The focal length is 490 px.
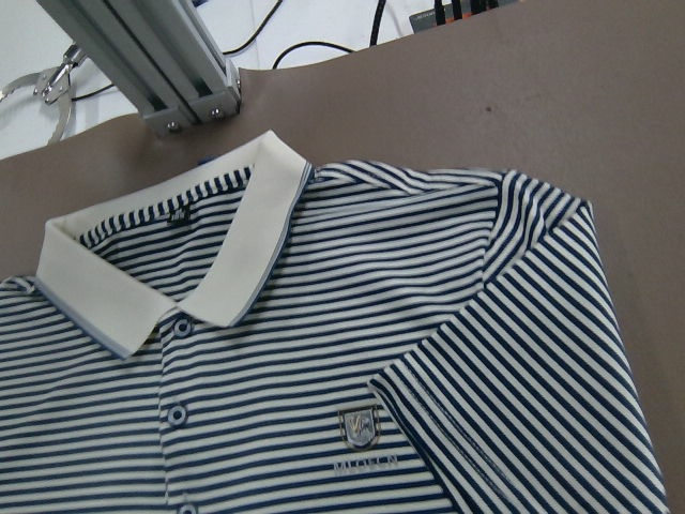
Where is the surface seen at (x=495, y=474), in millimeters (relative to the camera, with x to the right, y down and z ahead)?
(69, 100, 225)

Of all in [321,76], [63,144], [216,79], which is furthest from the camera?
[63,144]

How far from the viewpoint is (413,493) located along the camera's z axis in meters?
0.233

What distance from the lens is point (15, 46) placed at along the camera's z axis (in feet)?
1.995

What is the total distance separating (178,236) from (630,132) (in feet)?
0.907

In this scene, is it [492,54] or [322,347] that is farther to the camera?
[492,54]

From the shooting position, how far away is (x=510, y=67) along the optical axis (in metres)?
0.314

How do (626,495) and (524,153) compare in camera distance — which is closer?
(626,495)

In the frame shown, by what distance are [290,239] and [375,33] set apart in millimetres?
185

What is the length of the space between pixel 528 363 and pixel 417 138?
0.492 ft

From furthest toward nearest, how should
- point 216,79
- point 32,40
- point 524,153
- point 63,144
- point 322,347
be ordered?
point 32,40
point 63,144
point 216,79
point 524,153
point 322,347

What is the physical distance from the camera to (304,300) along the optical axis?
0.922ft

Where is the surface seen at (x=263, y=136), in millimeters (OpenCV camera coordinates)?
(-52, -77, 321)

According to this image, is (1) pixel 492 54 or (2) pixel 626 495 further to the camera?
(1) pixel 492 54

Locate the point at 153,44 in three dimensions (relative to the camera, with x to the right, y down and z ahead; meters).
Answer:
(-0.109, -0.121, 0.283)

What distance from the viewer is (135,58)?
28.9 centimetres

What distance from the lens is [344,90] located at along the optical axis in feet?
1.100

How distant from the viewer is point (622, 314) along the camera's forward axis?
0.810 feet

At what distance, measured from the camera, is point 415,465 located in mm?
237

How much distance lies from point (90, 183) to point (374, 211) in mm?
211

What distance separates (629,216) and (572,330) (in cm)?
7.6

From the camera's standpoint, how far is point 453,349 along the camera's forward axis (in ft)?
0.824

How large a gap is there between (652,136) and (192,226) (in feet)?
0.904
